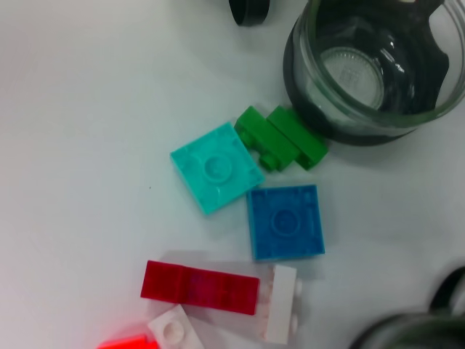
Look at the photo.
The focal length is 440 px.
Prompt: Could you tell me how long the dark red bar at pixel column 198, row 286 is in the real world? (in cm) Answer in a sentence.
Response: End to end, the dark red bar at pixel column 198, row 286 spans about 4.8cm.

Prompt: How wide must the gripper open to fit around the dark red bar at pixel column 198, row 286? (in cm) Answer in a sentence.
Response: The breadth of the dark red bar at pixel column 198, row 286 is about 1.5cm.

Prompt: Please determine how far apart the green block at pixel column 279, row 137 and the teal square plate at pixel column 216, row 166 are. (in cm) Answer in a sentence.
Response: The real-world distance between the green block at pixel column 279, row 137 and the teal square plate at pixel column 216, row 166 is approximately 3.2cm.

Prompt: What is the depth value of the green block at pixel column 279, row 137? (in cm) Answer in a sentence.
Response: The green block at pixel column 279, row 137 is at a depth of 20.0cm.

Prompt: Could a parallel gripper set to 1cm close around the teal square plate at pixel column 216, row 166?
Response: no

